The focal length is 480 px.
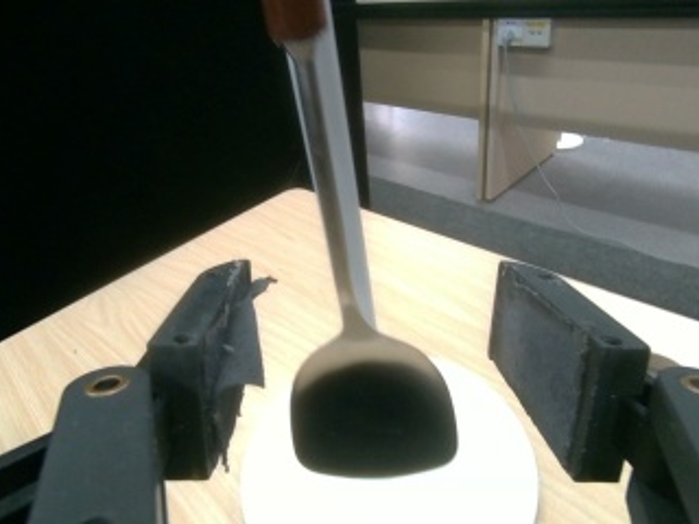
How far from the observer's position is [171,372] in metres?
0.071

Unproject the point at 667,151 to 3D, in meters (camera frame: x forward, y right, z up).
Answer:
(2.149, 1.404, 0.488)

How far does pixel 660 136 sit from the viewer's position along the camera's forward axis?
4.744 feet

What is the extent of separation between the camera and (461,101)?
5.916 ft

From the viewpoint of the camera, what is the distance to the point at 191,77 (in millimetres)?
856

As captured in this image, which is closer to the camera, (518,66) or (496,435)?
(496,435)

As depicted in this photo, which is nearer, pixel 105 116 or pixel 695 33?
pixel 105 116

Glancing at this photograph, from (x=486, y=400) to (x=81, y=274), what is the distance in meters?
0.714

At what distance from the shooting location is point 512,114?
5.639ft

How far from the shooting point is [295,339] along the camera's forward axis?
1.570 feet

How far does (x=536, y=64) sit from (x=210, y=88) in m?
1.148

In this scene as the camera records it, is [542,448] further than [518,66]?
No

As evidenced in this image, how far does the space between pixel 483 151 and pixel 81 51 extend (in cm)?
144.5

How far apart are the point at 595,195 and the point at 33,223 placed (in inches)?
75.25

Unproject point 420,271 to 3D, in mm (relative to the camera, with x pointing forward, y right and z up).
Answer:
(548, 80, -11)

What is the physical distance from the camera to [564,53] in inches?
59.00

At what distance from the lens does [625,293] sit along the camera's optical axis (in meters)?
1.452

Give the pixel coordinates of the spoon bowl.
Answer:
(370, 402)
